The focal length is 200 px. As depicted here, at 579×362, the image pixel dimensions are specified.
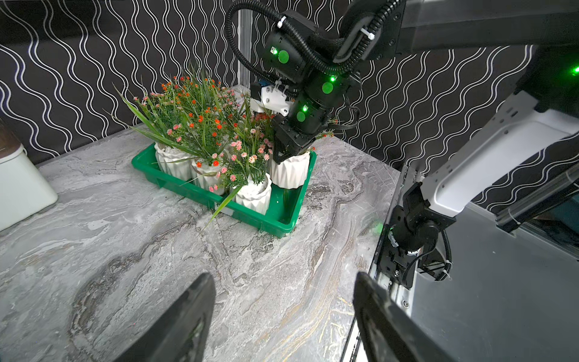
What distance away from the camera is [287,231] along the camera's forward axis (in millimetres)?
391

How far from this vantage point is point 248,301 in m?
0.352

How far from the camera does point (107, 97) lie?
544mm

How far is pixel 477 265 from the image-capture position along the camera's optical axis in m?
0.479

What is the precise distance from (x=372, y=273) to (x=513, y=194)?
0.479 metres

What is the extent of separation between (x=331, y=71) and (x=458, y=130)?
0.525 metres

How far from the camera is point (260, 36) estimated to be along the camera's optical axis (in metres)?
0.798

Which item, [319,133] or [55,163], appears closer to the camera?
[319,133]

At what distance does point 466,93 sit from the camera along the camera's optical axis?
0.516 metres

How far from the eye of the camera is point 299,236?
45.0 cm

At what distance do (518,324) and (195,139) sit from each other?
2.364 ft

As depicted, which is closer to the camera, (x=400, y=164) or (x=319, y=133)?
(x=319, y=133)

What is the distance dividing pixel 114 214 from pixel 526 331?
2.779 ft

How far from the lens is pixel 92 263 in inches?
13.74

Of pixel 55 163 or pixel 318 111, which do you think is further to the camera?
pixel 55 163

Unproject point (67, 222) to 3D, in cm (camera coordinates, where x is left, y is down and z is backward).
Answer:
(41.6, 9.2, -38.6)

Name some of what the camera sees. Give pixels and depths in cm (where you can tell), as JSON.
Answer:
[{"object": "corner pot", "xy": [290, 172], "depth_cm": 41.7}, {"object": "storage box", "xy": [275, 220]}]

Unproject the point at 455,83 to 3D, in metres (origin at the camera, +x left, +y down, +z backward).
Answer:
(-0.438, -0.212, -0.520)
